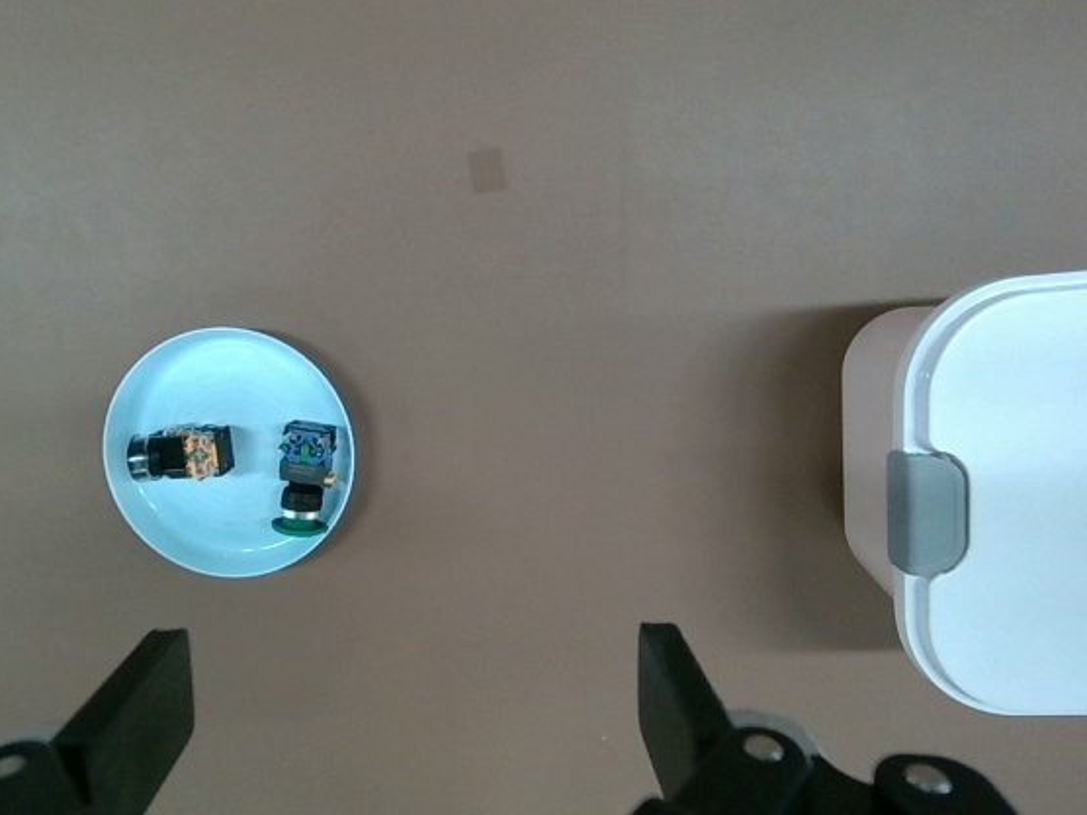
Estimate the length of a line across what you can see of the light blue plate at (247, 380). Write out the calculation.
Actual size ≈ 18.1 cm
Edges: (229, 329), (229, 575)
Size in the image = 575 − 329 = 246 px
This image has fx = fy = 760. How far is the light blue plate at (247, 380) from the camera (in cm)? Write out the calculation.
Depth = focal length × actual size ÷ size in the image = 760 × 18.1 ÷ 246 = 55.9 cm
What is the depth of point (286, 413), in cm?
55.5
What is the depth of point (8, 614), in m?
0.58
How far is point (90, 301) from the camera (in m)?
0.56
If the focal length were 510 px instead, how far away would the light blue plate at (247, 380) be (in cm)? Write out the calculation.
Depth = focal length × actual size ÷ size in the image = 510 × 18.1 ÷ 246 = 37.5 cm
